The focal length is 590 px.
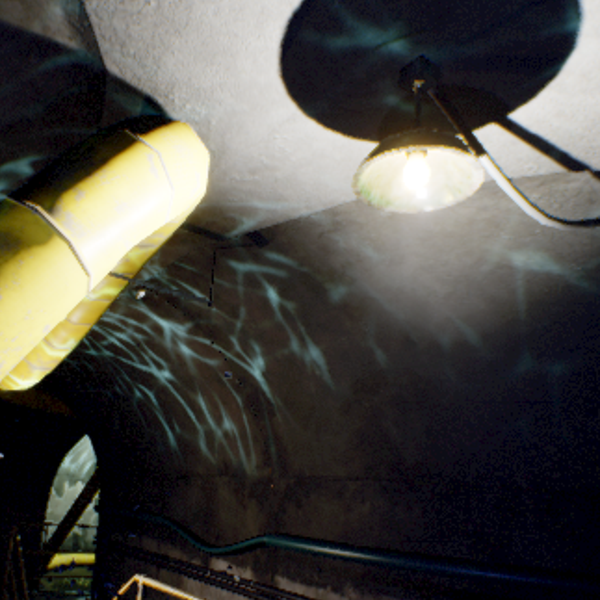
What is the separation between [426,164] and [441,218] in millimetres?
1300

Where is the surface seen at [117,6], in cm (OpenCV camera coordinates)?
(-70, -110, 236)

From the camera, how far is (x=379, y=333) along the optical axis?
15.1 ft

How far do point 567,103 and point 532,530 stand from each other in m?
2.93

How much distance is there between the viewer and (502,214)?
3.78m

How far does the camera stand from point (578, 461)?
4.31 metres

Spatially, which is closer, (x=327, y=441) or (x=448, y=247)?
(x=448, y=247)

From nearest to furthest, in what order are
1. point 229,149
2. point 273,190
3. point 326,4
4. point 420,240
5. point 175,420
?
1. point 326,4
2. point 229,149
3. point 273,190
4. point 420,240
5. point 175,420

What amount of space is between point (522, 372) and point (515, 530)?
115cm

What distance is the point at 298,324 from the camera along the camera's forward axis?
4.89m

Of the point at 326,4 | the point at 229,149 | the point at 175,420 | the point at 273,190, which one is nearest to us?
the point at 326,4

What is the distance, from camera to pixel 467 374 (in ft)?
14.5

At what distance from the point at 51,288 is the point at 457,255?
9.22ft

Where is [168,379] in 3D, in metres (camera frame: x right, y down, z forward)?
(-1.58, 0.96, 6.85)

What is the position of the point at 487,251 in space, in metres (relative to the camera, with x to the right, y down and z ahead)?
(1.14, -0.27, 3.99)

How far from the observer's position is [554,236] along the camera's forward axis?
384 cm

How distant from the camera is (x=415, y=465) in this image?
15.5 feet

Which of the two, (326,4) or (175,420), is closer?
(326,4)

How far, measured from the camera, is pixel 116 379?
7.79 meters

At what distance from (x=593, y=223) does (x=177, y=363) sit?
4.38 meters

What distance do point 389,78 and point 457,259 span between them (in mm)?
1624

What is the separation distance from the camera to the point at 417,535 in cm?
461

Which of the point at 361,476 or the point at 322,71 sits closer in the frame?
the point at 322,71
